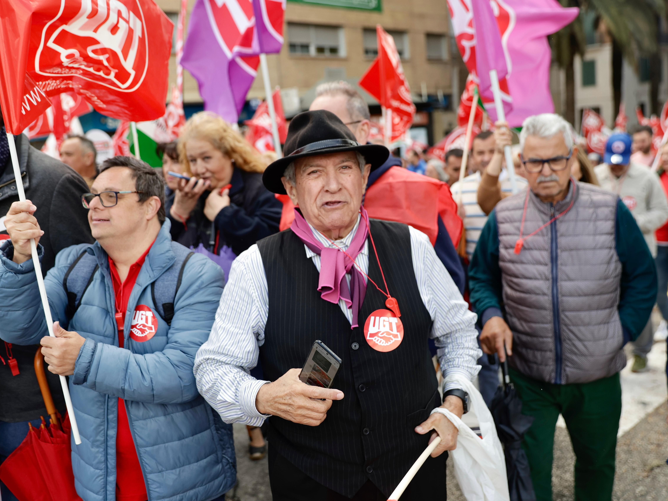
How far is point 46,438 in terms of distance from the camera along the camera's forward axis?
2.20 meters

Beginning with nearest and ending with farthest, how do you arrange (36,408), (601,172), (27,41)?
(27,41) → (36,408) → (601,172)

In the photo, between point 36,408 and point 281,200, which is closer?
point 36,408

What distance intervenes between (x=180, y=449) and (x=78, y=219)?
1.11 m

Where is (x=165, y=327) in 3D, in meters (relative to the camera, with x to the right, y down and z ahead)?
(-0.64, 0.29, 2.14)

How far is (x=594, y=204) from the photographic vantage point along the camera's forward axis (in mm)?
2732

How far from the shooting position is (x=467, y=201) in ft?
13.7

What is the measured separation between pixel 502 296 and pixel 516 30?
7.21 feet

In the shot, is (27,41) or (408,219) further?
(408,219)

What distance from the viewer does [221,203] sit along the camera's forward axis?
3.23 metres

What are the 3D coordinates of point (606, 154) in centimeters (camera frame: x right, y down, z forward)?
(267, -94, 562)

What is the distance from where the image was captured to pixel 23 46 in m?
1.90

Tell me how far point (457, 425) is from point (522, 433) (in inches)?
27.5

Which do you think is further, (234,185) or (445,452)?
(234,185)

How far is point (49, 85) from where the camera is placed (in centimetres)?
218

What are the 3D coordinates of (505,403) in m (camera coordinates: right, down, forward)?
(0.77, 0.69, 2.58)

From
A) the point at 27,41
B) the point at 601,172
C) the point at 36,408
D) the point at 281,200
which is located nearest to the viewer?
the point at 27,41

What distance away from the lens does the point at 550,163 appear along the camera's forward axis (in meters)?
2.71

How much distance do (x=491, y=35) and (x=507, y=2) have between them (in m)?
0.58

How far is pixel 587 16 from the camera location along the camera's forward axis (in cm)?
2405

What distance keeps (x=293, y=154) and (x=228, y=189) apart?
153 cm

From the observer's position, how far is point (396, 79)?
264 inches

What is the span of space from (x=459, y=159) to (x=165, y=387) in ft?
20.0
